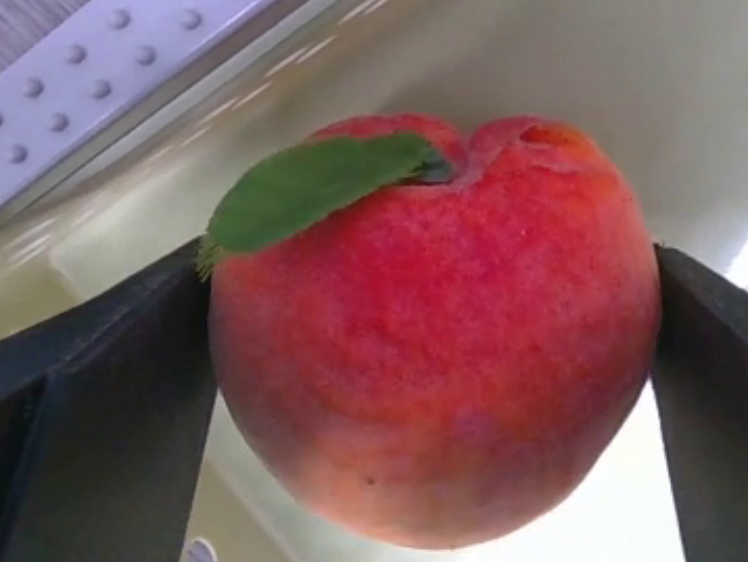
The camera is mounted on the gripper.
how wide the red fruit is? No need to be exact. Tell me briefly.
My estimate is 64 millimetres.

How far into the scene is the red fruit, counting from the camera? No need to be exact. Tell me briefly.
That's 105 millimetres.

